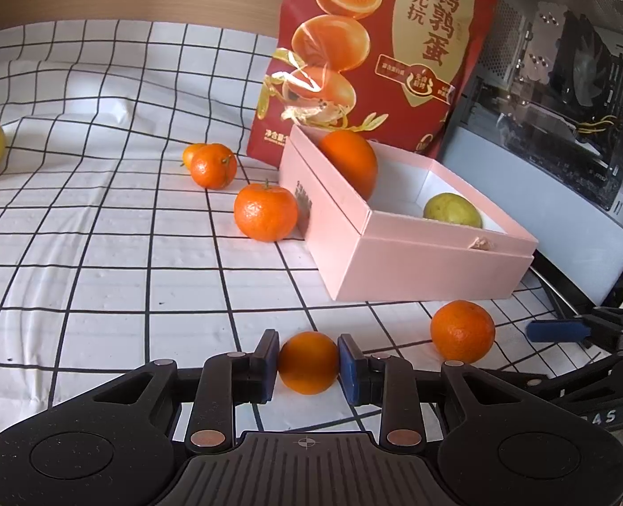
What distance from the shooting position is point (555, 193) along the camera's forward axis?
29.9 cm

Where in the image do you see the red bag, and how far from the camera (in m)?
(376, 57), 0.333 m

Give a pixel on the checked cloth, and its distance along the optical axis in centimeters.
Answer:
[82, 244], 19.1 centimeters

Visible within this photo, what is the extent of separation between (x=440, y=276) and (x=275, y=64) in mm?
303

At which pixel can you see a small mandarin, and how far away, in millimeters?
(308,362), 130 millimeters

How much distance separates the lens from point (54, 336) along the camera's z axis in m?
0.128

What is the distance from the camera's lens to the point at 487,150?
1.285ft

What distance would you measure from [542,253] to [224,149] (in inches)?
14.23

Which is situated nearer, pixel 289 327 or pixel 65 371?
pixel 65 371

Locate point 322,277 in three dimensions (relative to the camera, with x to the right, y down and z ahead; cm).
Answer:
(0.8, 1.8, 23.7)

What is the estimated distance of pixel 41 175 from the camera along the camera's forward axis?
246 mm

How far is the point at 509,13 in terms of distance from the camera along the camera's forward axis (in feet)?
1.063

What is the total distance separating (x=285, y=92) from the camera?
363 millimetres

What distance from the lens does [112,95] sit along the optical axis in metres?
0.296

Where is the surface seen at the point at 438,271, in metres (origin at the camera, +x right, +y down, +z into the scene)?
(0.092, 0.013, 0.230)

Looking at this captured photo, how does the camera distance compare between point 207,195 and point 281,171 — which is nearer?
point 207,195

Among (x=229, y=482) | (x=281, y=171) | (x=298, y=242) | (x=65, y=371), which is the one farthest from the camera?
(x=281, y=171)

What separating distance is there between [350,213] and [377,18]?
0.274 meters

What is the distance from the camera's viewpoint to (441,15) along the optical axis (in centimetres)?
31.4

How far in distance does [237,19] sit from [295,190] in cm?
26.8
